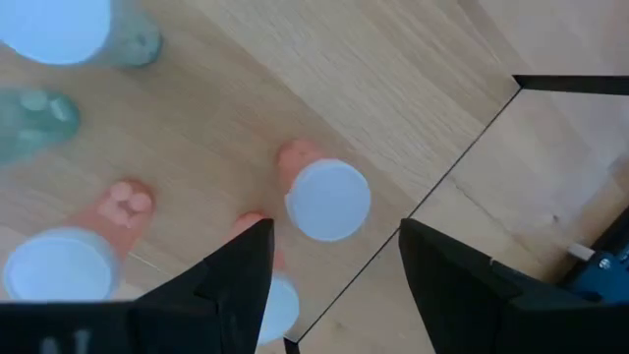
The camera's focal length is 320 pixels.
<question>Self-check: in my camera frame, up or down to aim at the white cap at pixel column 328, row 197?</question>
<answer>up</answer>
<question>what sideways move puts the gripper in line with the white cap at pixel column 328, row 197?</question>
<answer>0.005 metres to the left</answer>
